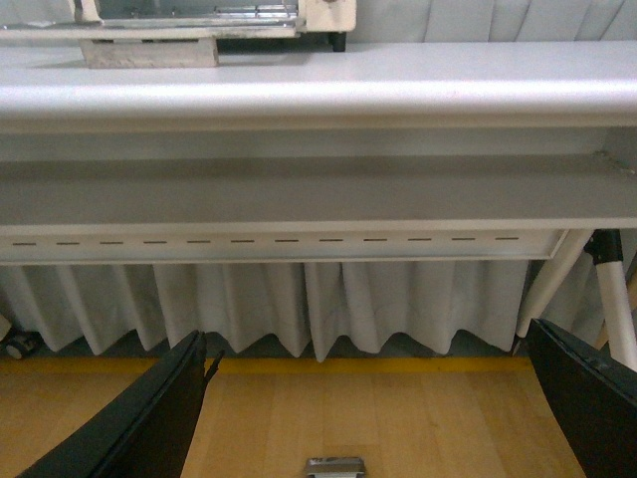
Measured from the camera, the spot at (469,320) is 96.5 cm away.
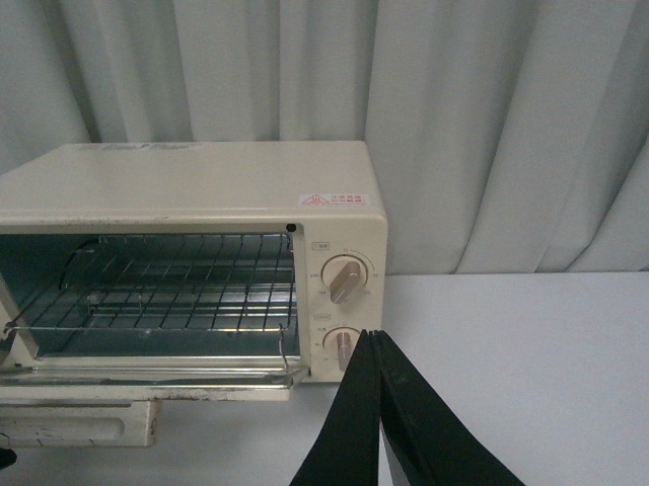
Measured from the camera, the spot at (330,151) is 42.6 cm away.
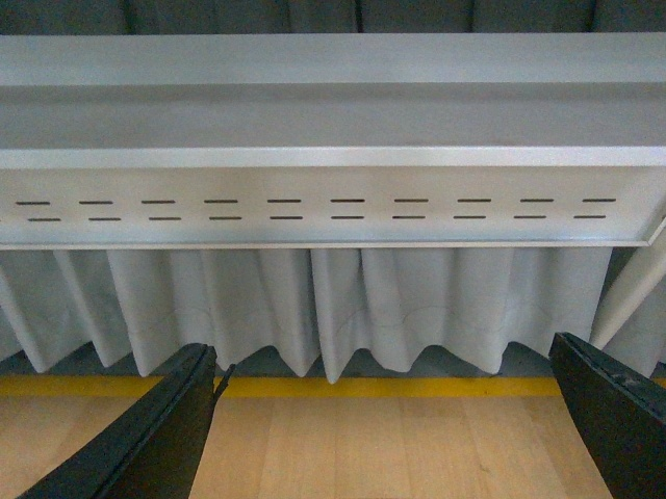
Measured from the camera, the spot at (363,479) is 67.6 cm away.
